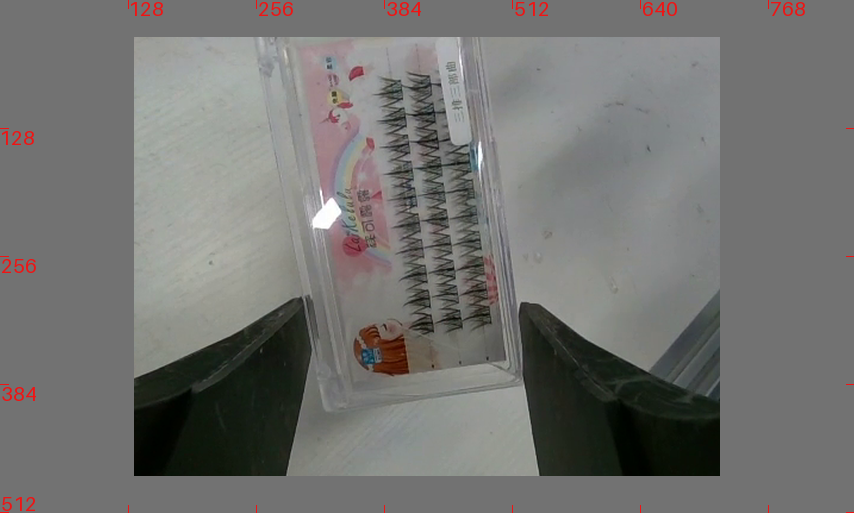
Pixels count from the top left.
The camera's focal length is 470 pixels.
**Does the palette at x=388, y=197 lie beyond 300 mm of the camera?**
no

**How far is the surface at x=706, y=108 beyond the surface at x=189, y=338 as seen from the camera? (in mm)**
Close to 123 mm.

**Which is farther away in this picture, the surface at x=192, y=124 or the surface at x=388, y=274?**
The surface at x=192, y=124 sits farther back.

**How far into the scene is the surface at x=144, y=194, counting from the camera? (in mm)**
It's 204 mm away.

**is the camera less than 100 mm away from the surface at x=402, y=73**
no

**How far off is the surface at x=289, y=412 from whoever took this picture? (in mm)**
About 124 mm.

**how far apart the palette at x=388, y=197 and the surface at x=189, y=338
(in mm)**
About 121 mm, straight-line.

